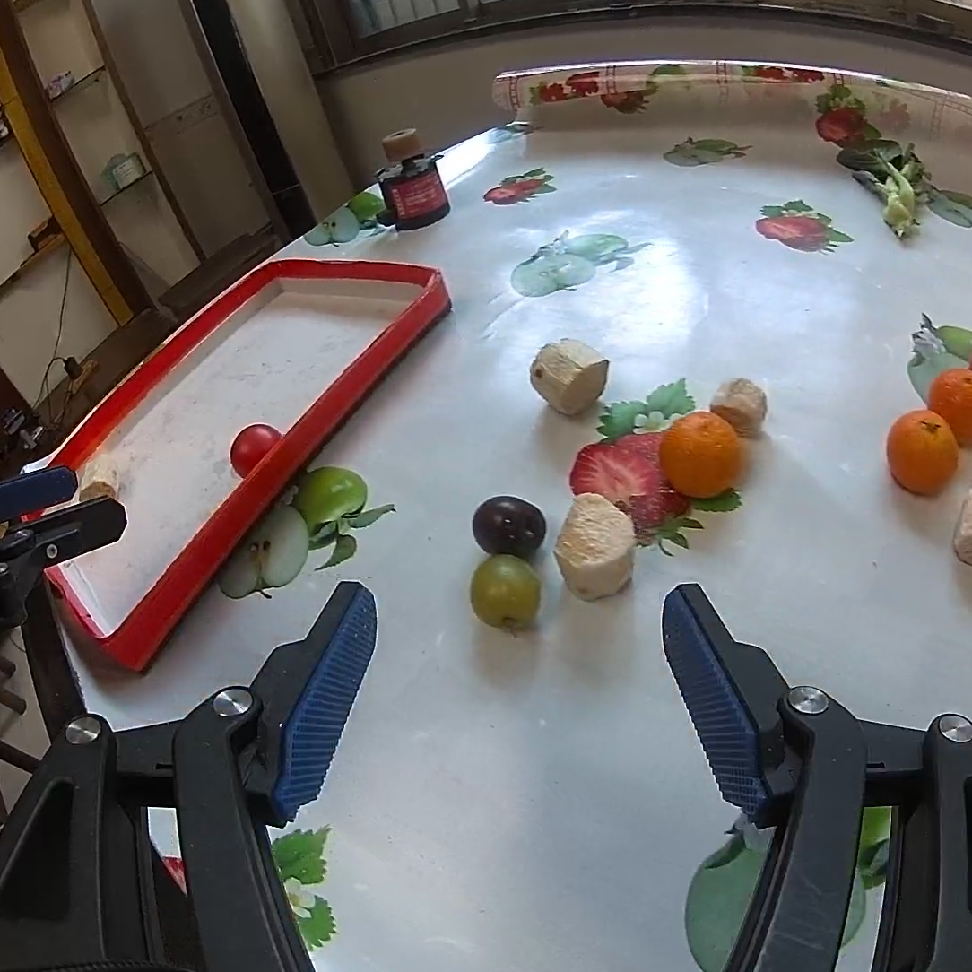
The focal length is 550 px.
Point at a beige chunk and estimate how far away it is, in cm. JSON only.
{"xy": [593, 550], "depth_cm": 18.3}
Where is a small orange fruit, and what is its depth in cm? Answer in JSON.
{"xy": [703, 452], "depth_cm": 20.6}
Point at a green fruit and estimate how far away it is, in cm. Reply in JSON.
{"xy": [503, 582], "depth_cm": 19.0}
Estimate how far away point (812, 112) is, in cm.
45.8
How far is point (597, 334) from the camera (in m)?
0.31
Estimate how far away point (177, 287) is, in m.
1.48
